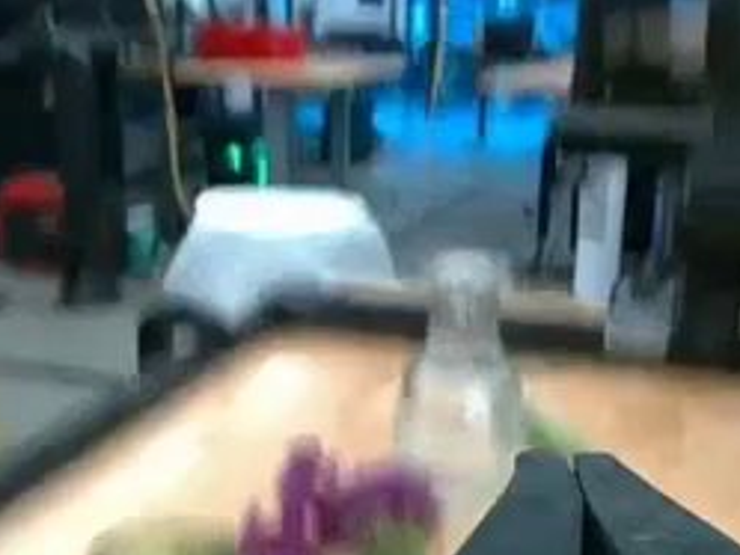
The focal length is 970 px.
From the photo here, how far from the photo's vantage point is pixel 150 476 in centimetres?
57.1

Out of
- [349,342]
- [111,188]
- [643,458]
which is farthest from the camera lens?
[111,188]

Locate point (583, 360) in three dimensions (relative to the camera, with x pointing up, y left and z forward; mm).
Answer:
(-67, -174, 766)

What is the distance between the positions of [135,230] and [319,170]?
124.6cm

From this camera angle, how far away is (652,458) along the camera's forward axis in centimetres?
59.0

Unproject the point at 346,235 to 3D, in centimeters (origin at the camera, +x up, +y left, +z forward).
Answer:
(10.6, 5.5, 257.0)

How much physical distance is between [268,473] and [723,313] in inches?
15.06

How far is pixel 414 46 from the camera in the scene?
519.2cm

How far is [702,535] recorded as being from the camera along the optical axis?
0.257 ft

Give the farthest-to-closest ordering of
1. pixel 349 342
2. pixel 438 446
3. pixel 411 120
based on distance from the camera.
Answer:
pixel 411 120 → pixel 349 342 → pixel 438 446

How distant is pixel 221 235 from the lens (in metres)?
2.583

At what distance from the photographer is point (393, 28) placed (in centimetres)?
523.8

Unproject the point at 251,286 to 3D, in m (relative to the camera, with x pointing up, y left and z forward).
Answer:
(-0.027, 0.306, 2.599)

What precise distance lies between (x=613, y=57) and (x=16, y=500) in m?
0.393

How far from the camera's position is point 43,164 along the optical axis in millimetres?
4347

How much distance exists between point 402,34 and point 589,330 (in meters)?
4.617

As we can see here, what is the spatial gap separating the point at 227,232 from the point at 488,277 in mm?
2116

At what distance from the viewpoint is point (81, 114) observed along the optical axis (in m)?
3.935

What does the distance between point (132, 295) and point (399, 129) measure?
191.3cm

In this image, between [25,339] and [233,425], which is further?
[25,339]

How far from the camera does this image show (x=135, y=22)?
4398 mm

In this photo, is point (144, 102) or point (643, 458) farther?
point (144, 102)

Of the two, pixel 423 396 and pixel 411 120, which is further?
pixel 411 120
